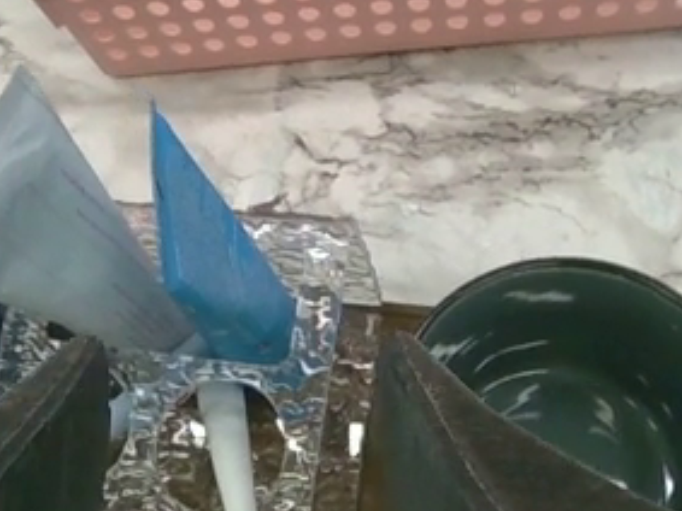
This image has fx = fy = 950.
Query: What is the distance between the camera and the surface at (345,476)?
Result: I'd say 25.5 centimetres.
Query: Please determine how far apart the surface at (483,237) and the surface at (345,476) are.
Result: Roughly 15.2 centimetres in a straight line.
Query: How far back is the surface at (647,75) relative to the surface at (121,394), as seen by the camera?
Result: 13.0 centimetres farther.
